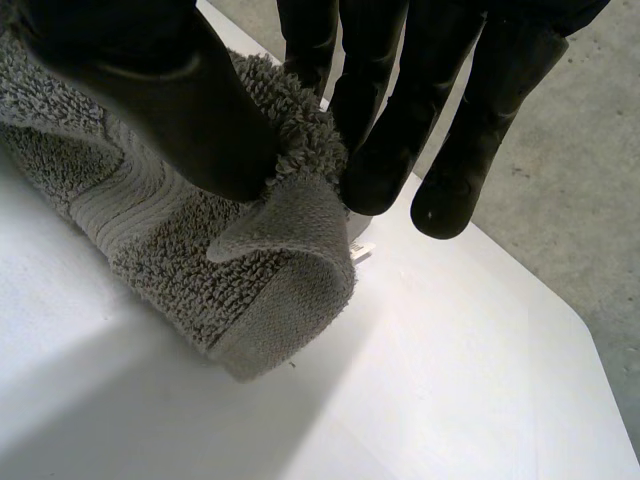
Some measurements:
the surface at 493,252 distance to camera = 59.7 cm.
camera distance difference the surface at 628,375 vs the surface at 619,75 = 9.0 cm.
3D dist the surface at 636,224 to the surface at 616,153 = 10.9 cm.
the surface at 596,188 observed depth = 57.9 cm.
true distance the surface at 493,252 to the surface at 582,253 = 14.6 cm.
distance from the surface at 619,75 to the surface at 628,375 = 46.0 cm.
